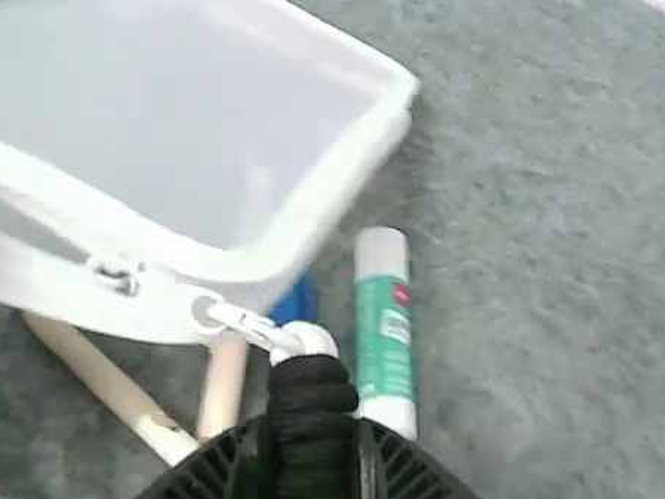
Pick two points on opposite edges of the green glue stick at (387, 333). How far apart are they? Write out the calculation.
Physical size ≈ 2.0 cm
Edges: (356, 335), (411, 332)
Size in the image = sqrt((411 - 356)^2 + (335 - 332)^2) = 55 px
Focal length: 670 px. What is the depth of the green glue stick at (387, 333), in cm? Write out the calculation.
Depth = focal length * physical size / size in the image = 670 * 2.0 / 55 = 24.4 cm
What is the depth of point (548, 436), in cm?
24.2
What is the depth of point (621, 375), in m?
0.256
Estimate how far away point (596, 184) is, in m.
0.291
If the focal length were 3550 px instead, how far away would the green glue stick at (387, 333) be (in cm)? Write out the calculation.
Depth = focal length * physical size / size in the image = 3550 * 2.0 / 55 = 129.1 cm
